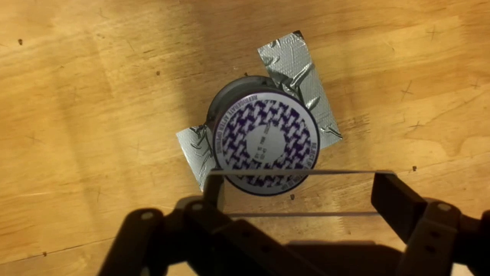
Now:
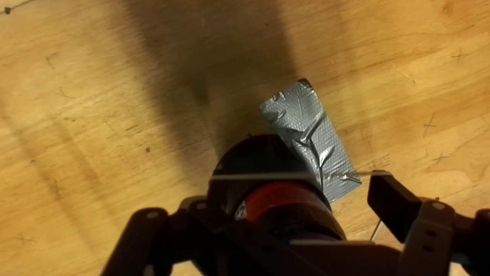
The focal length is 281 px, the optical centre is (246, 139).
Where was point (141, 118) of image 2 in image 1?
[157, 44]
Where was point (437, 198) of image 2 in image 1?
[414, 168]
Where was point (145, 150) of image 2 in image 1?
[156, 73]
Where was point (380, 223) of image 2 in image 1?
[358, 184]
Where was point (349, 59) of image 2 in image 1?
[337, 21]
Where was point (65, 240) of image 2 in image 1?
[69, 147]
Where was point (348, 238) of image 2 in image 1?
[326, 196]
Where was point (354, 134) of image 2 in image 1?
[337, 89]
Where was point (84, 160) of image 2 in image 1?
[103, 73]
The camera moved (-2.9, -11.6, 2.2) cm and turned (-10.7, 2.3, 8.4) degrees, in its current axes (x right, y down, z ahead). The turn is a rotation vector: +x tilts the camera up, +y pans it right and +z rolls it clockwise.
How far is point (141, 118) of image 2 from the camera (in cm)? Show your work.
In image 1: (157, 44)
Lens distortion: small
With the camera's turn undone = (157, 44) rotated by (10.7, -2.3, -8.4) degrees = (118, -4)
Disparity in y = -4 - 118 = -122 px
Pixels from centre = -4 - 139 = -143 px
Depth = (focal length * move down - pixels from centre * move ahead) / disparity = (281 * (-11.6) - (-143) * 2.2) / (-122) = (-3259.6 - (-314.6)) / (-122) = -2945 / (-122) = 24.1 cm
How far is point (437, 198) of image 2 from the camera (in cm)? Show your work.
In image 1: (414, 168)
Lens distortion: small
With the camera's turn undone = (414, 168) rotated by (10.7, -2.3, -8.4) degrees = (399, 92)
Disparity in y = 92 - 198 = -106 px
Pixels from centre = 92 - 139 = -47 px
Depth = (focal length * move down - pixels from centre * move ahead) / disparity = (281 * (-11.6) - (-47) * 2.2) / (-106) = (-3259.6 - (-103.4)) / (-106) = -3156.2 / (-106) = 29.8 cm
